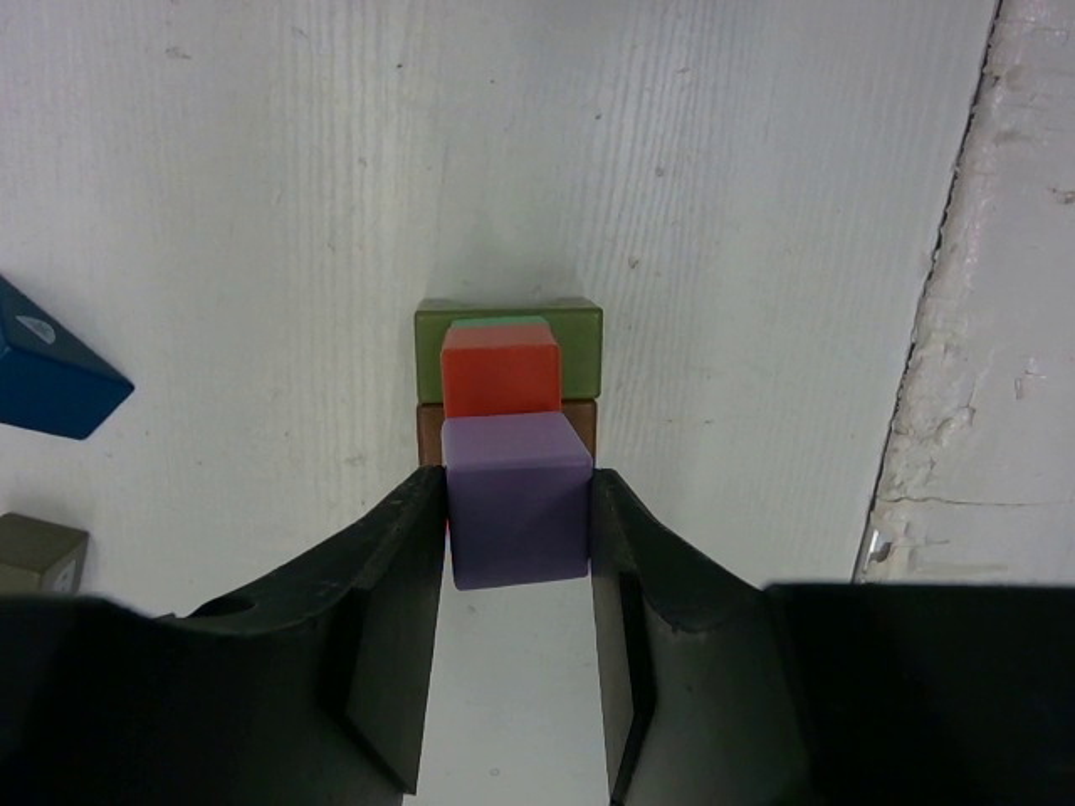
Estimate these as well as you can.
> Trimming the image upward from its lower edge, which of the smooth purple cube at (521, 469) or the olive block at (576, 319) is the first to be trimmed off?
the smooth purple cube
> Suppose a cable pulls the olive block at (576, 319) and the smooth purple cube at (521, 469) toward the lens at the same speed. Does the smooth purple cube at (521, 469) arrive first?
yes
